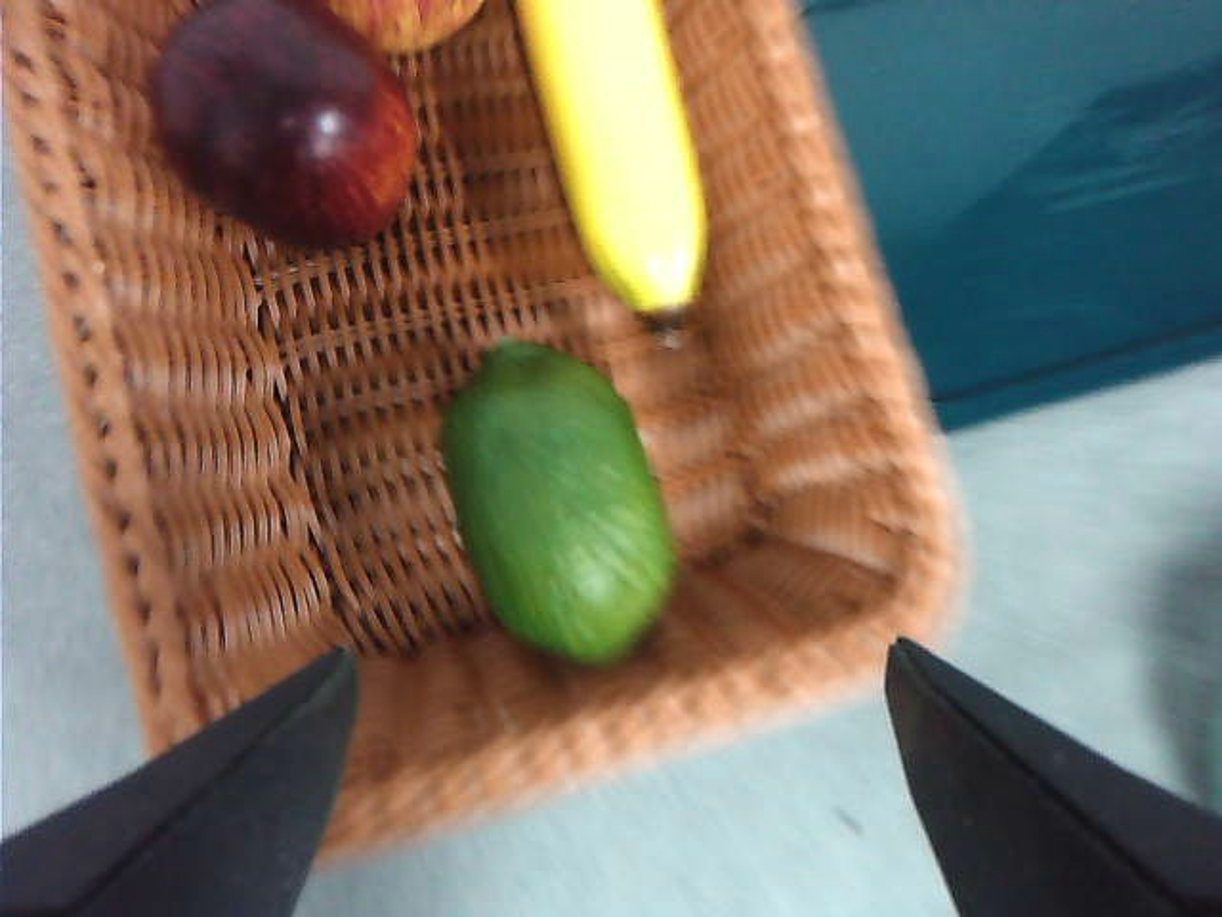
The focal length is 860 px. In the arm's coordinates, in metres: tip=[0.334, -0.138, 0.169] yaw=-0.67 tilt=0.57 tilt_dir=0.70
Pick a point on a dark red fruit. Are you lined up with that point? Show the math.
Dark red fruit: at (289, 119)
Where the gripper would land: (586, 655)
Gap right in the image ~ -0.071 m
Gap up in the image ~ 0.125 m
Image right, in the arm's axes = (cos(yaw), sin(yaw)) = (cos(-0.67), sin(-0.67)) = (0.784, -0.621)
Image up, in the arm's axes = (-sin(yaw), cos(yaw)) = (0.621, 0.784)
Move = gap right * image right + gap up * image up = -0.071 * (0.784, -0.621) + 0.125 * (0.621, 0.784) = (0.022, 0.142) m
Target = tip + move = (0.334, -0.138) + (0.022, 0.142) = (0.356, 0.004) m
Length of the move = sqrt(0.022**2 + 0.142**2) = 0.144 m
Lined up (within 0.02 m)? 0.144 >= 0.02, so no
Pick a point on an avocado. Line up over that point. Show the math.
Avocado: at (558, 501)
Where the gripper would land: (586, 655)
Gap right in the image ~ -0.008 m
Gap up in the image ~ 0.036 m
Image right, in the arm's axes = (cos(yaw), sin(yaw)) = (cos(-0.67), sin(-0.67)) = (0.784, -0.621)
Image up, in the arm's axes = (-sin(yaw), cos(yaw)) = (0.621, 0.784)
Move = gap right * image right + gap up * image up = -0.008 * (0.784, -0.621) + 0.036 * (0.621, 0.784) = (0.016, 0.033) m
Target = tip + move = (0.334, -0.138) + (0.016, 0.033) = (0.350, -0.105) m
Length of the move = sqrt(0.016**2 + 0.033**2) = 0.037 m
Already lined up (within 0.02 m)? 0.037 >= 0.02, so no
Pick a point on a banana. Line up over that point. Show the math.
Banana: at (615, 144)
Where the gripper would land: (586, 655)
Gap right in the image ~ 0.008 m
Gap up in the image ~ 0.135 m
Image right, in the arm's axes = (cos(yaw), sin(yaw)) = (cos(-0.67), sin(-0.67)) = (0.784, -0.621)
Image up, in the arm's axes = (-sin(yaw), cos(yaw)) = (0.621, 0.784)
Move = gap right * image right + gap up * image up = 0.008 * (0.784, -0.621) + 0.135 * (0.621, 0.784) = (0.090, 0.101) m
Target = tip + move = (0.334, -0.138) + (0.090, 0.101) = (0.424, -0.037) m
Length of the move = sqrt(0.090**2 + 0.101**2) = 0.135 m
Already lined up (within 0.02 m)? 0.135 >= 0.02, so no
